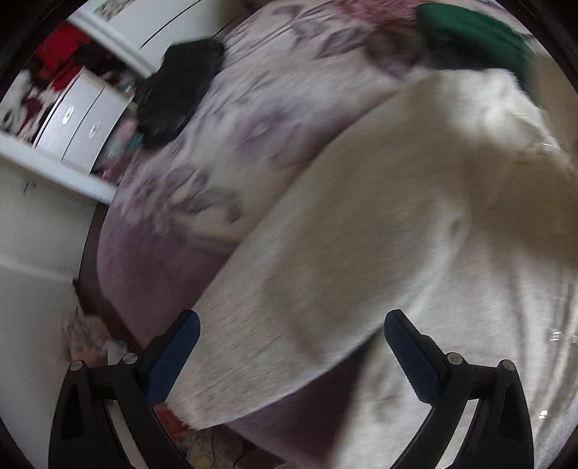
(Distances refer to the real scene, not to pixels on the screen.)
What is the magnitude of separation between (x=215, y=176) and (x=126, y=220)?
0.249 meters

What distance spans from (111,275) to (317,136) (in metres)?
0.471

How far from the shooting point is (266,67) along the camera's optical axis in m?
0.353

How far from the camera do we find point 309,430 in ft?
0.609

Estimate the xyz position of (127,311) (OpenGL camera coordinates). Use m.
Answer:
(-0.294, -0.135, -0.310)

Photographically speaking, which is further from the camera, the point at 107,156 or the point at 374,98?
the point at 107,156

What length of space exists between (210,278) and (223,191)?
0.114 m

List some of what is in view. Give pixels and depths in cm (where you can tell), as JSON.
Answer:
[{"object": "black garment", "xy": [179, 89], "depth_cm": 39.2}, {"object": "floral cover", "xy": [223, 118], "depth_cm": 34.0}, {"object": "green garment", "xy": [476, 34]}, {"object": "cream fleece garment", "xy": [381, 224]}]

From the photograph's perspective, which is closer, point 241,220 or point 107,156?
point 241,220

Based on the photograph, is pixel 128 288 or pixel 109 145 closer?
pixel 128 288

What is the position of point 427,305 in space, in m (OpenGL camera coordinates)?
(0.115, -0.058, -0.154)

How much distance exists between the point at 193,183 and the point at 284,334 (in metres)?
0.253

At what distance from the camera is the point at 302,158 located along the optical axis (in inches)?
9.85

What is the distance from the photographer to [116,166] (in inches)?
36.24

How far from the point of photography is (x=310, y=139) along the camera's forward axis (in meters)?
0.254

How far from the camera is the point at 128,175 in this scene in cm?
43.1

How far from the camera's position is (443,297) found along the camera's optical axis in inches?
5.91

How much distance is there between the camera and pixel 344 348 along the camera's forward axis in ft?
0.557
